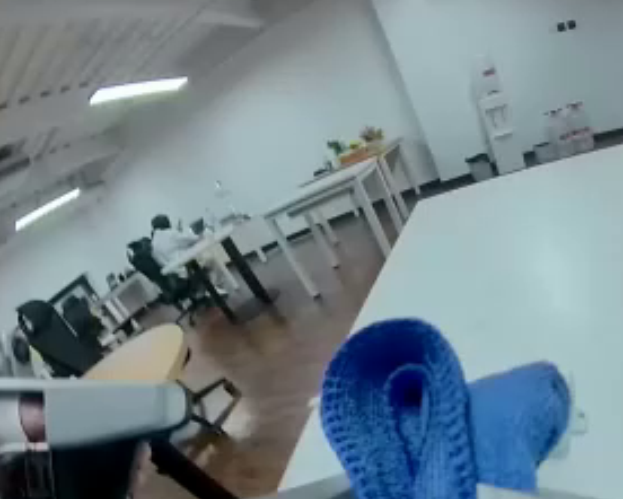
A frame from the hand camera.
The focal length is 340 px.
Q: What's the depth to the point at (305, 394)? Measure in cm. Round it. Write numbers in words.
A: one hundred seventy-one centimetres
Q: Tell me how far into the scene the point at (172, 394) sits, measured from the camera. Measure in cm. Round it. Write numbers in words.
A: eighteen centimetres
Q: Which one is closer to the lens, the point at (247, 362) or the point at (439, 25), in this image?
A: the point at (247, 362)
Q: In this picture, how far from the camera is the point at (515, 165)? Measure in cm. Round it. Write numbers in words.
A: three hundred two centimetres
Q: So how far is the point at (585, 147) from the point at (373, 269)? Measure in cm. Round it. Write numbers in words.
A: two hundred fifty-one centimetres
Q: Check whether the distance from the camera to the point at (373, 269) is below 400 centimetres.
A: yes
